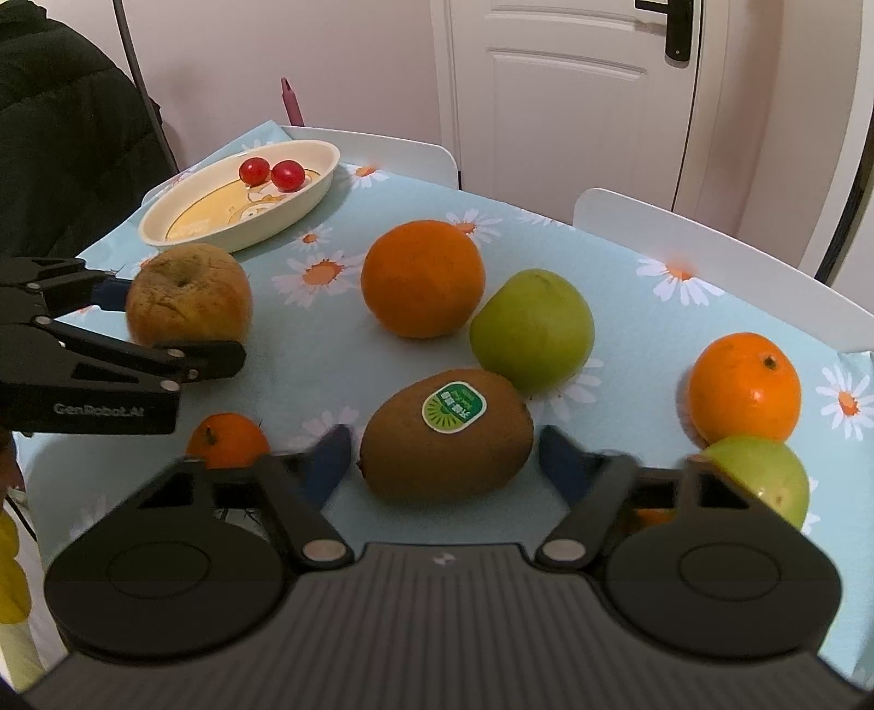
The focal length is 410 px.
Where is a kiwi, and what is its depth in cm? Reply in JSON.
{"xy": [453, 437], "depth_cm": 13.0}
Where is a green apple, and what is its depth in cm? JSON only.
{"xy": [532, 333], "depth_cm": 15.4}
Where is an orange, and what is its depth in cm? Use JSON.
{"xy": [423, 272], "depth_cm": 18.2}
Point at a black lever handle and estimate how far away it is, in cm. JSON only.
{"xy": [678, 40], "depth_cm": 65.6}
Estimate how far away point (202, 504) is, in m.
0.066
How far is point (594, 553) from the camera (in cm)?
5.6
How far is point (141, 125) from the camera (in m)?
0.506
